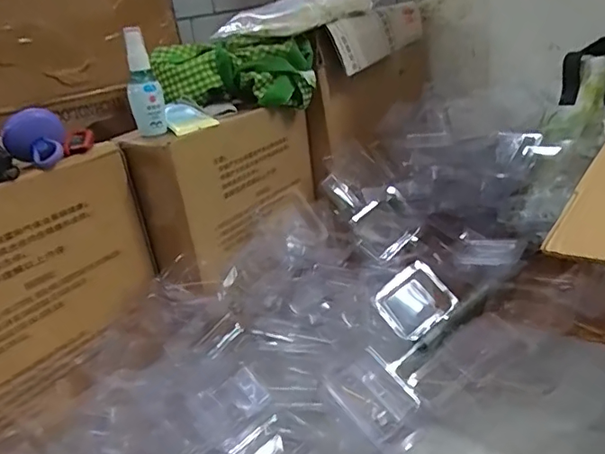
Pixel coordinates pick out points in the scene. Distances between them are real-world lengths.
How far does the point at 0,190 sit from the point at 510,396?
21.20 inches

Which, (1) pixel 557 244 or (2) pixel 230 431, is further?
(2) pixel 230 431

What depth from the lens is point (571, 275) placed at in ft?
2.330

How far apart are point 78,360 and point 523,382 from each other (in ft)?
1.581

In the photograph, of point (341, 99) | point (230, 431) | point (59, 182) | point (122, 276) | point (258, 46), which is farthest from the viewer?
point (341, 99)

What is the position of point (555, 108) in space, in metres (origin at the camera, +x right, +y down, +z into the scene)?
(0.392, -0.183, 0.809)

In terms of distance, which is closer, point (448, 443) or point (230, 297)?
point (448, 443)

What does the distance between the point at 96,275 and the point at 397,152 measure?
1.540 feet

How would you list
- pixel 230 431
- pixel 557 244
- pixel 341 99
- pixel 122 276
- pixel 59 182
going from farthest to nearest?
pixel 341 99 → pixel 122 276 → pixel 59 182 → pixel 230 431 → pixel 557 244

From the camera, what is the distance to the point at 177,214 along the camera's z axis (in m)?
0.634

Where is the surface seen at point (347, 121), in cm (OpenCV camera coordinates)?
(7.0, -16.7, 82.3)

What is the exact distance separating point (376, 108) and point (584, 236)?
496 mm

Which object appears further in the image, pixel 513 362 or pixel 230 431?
pixel 513 362

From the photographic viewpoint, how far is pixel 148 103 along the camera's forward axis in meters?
0.612

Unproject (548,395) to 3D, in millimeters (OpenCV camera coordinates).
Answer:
(248, 170, 526)

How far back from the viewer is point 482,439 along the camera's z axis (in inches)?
19.03

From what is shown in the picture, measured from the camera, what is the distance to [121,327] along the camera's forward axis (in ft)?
2.044

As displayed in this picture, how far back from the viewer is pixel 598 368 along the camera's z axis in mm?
546

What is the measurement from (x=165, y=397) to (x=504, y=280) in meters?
0.446

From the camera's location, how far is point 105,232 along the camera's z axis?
1.993 feet

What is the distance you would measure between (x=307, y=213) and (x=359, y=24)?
13.11 inches

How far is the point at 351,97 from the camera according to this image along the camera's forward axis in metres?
0.832

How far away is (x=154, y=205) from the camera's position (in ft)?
2.136
